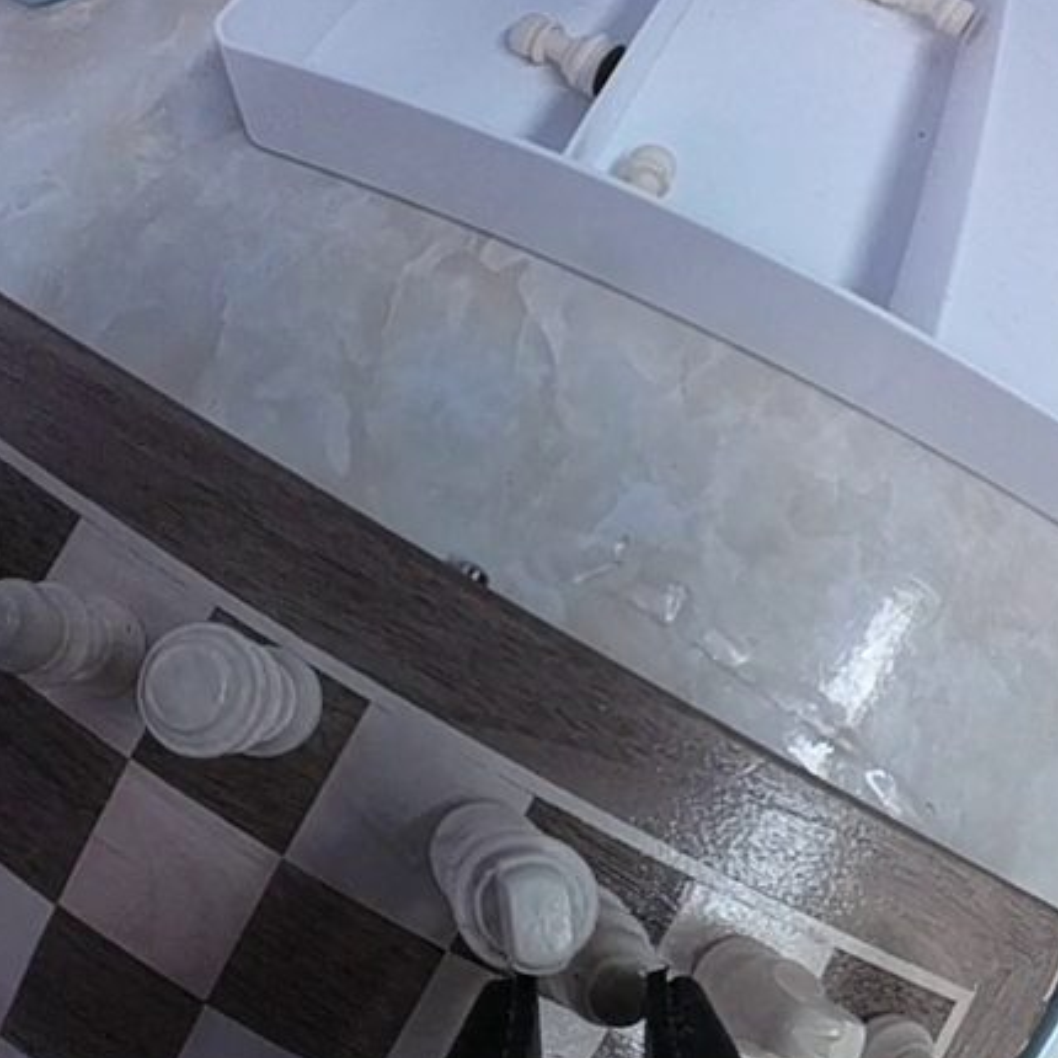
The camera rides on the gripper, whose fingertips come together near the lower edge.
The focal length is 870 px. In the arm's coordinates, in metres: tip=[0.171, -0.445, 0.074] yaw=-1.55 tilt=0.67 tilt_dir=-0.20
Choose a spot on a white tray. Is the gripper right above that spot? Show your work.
White tray: at (1002, 234)
Spot straight below the gripper: (590, 1010)
Offset right in the picture ≈ 0.127 m
Offset up in the picture ≈ 0.161 m
Picture right, in the arm's axes = (cos(yaw), sin(yaw)) = (cos(-1.55), sin(-1.55)) = (0.021, -1.000)
Picture up, in the arm's axes = (-sin(yaw), cos(yaw)) = (1.000, 0.021)
Move = offset right × picture right + offset up × picture up = 0.127 × (0.021, -1.000) + 0.161 × (1.000, 0.021) = (0.164, -0.124) m
Goal = tip + move = (0.171, -0.445) + (0.164, -0.124) = (0.335, -0.569) m
Distance to move = √(0.164² + (-0.124)²) = 0.206 m
Lined up (within 0.02 m)? 0.206 ≥ 0.02, so no
